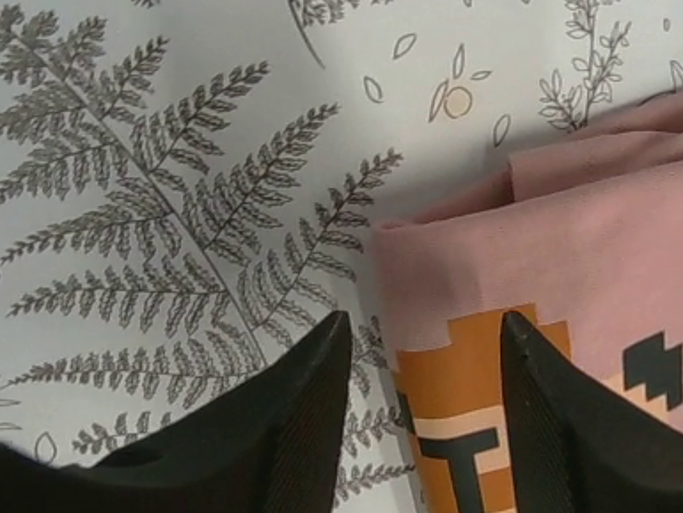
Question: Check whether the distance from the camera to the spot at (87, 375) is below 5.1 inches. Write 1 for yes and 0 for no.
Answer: 0

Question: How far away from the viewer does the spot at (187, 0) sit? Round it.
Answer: Approximately 6 inches

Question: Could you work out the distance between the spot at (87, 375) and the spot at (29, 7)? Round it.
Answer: Approximately 3 inches

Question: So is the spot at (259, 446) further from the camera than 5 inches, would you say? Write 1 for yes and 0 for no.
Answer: 0

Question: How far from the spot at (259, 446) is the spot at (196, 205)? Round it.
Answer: Approximately 4 inches

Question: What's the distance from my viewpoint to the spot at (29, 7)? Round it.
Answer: Approximately 5 inches

